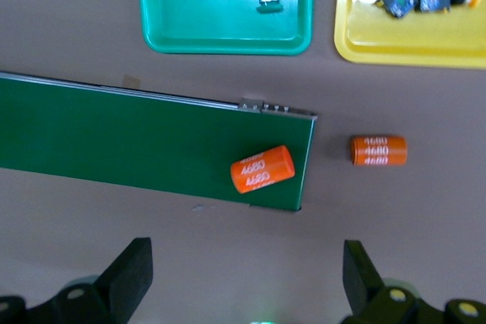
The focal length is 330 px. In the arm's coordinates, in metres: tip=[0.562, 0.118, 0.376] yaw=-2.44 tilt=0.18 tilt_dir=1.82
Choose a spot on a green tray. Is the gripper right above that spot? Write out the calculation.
Green tray: at (229, 22)
Spot straight below the gripper: (279, 110)
Offset right in the picture ≈ -0.079 m
Offset up in the picture ≈ 0.125 m
Picture right, in the arm's axes = (cos(yaw), sin(yaw)) = (cos(-2.44), sin(-2.44)) = (-0.764, -0.645)
Picture up, in the arm's axes = (-sin(yaw), cos(yaw)) = (0.645, -0.764)
Move = offset right × picture right + offset up × picture up = -0.079 × (-0.764, -0.645) + 0.125 × (0.645, -0.764) = (0.141, -0.045) m
New position = tip + move = (0.562, 0.118) + (0.141, -0.045) = (0.703, 0.073) m
Distance to move = √(0.141² + (-0.045)²) = 0.148 m
Lined up (within 0.02 m)? 0.148 ≥ 0.02, so no
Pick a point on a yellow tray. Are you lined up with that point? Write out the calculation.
Yellow tray: at (422, 40)
Spot straight below the gripper: (279, 110)
Offset right in the picture ≈ 0.213 m
Offset up in the picture ≈ 0.096 m
Picture right, in the arm's axes = (cos(yaw), sin(yaw)) = (cos(-2.44), sin(-2.44)) = (-0.764, -0.645)
Picture up, in the arm's axes = (-sin(yaw), cos(yaw)) = (0.645, -0.764)
Move = offset right × picture right + offset up × picture up = 0.213 × (-0.764, -0.645) + 0.096 × (0.645, -0.764) = (-0.101, -0.211) m
New position = tip + move = (0.562, 0.118) + (-0.101, -0.211) = (0.461, -0.093) m
Distance to move = √((-0.101)² + (-0.211)²) = 0.234 m
Lined up (within 0.02 m)? 0.234 ≥ 0.02, so no
